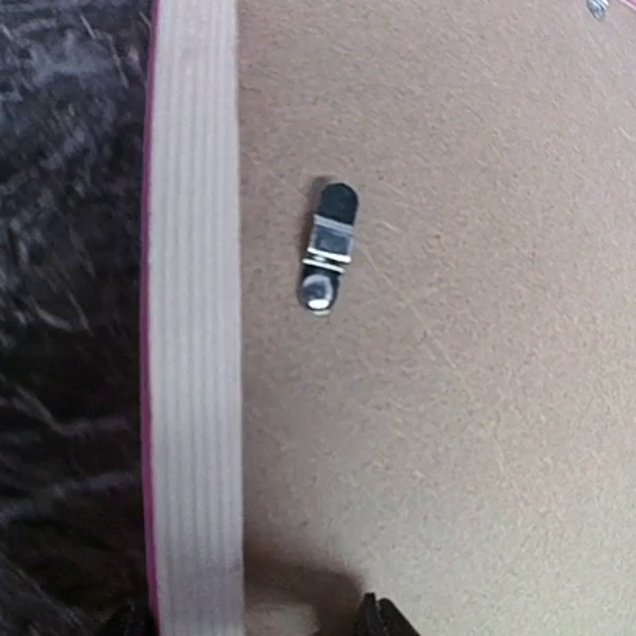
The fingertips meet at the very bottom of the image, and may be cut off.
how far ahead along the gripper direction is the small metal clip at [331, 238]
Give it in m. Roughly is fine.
0.04 meters

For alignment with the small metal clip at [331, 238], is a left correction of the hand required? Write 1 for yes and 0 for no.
0

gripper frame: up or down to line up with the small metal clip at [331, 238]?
up

